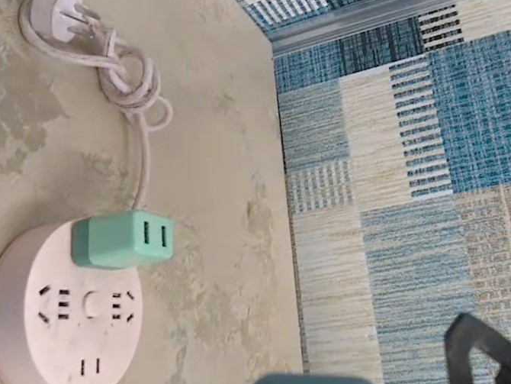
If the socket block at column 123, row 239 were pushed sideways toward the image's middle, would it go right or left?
right
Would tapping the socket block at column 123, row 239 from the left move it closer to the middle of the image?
yes
